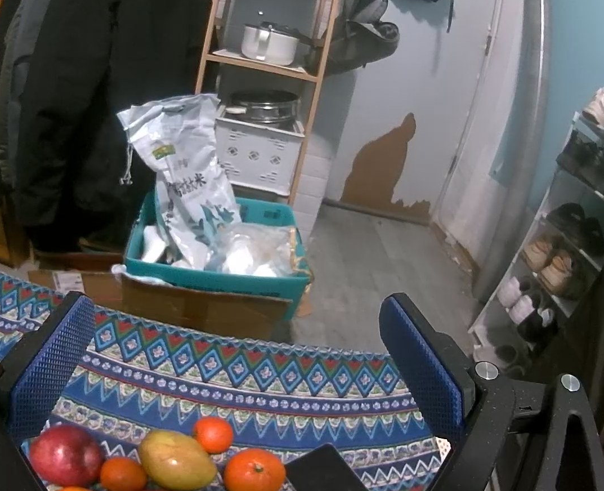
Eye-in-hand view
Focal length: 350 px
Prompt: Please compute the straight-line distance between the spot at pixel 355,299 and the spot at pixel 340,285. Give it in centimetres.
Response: ~8.4 cm

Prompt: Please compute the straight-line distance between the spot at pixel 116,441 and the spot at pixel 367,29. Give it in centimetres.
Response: ~93.5 cm

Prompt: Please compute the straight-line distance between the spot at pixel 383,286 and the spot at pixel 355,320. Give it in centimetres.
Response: ~26.2 cm

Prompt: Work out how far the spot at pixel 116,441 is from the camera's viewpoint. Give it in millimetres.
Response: ~304 mm

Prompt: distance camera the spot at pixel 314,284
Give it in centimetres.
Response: ~127.6 cm

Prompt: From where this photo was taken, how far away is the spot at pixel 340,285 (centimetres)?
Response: ~130.9 cm

